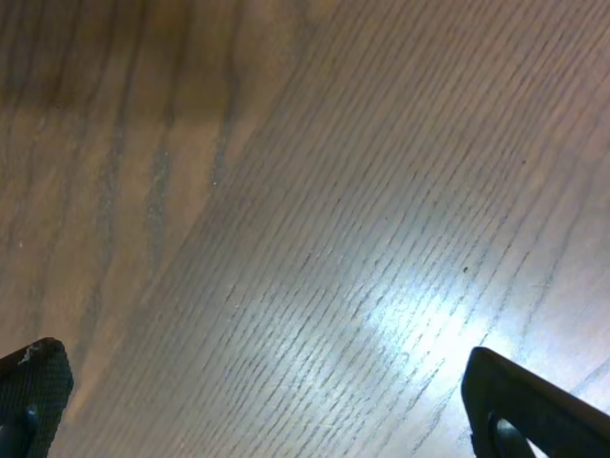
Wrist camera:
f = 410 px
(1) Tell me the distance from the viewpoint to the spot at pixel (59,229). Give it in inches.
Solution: 7 in.
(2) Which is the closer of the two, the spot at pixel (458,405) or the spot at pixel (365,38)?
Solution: The spot at pixel (365,38).
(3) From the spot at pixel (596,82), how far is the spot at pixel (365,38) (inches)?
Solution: 4 in.
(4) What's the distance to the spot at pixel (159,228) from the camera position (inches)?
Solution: 7 in.
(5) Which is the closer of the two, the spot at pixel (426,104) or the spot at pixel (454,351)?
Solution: The spot at pixel (426,104).
